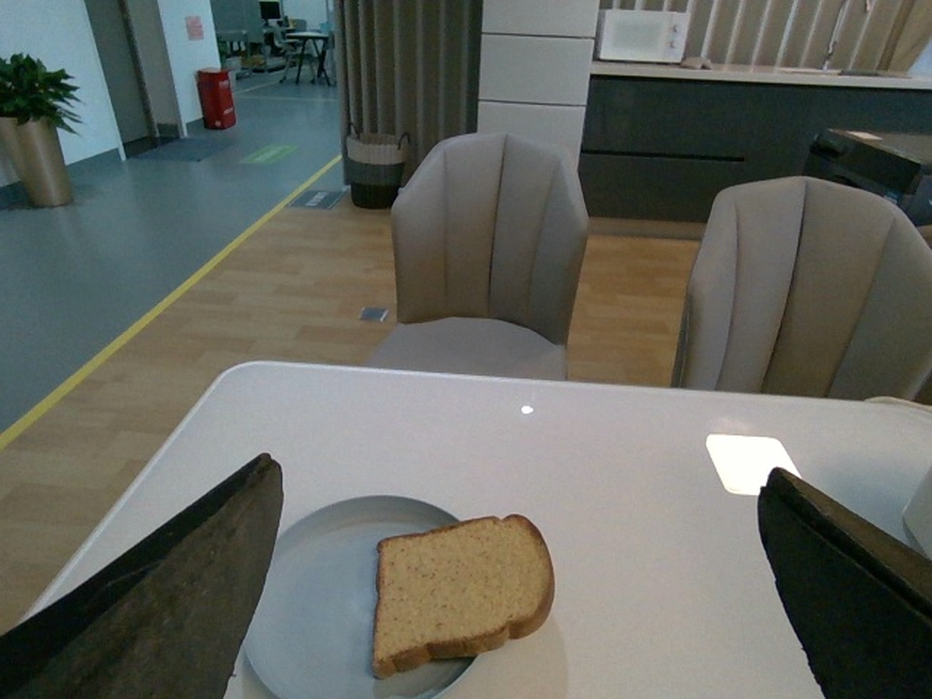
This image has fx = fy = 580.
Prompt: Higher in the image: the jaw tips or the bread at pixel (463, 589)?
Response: the jaw tips

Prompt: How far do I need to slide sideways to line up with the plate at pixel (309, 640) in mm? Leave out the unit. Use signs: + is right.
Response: -132

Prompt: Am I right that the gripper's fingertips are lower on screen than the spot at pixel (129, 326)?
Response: yes

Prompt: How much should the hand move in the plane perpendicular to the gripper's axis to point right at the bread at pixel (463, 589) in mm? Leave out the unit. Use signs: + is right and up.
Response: (-9, -320)

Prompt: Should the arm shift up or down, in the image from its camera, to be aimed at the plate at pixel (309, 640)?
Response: down

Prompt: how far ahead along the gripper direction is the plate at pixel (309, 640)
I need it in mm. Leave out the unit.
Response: 206

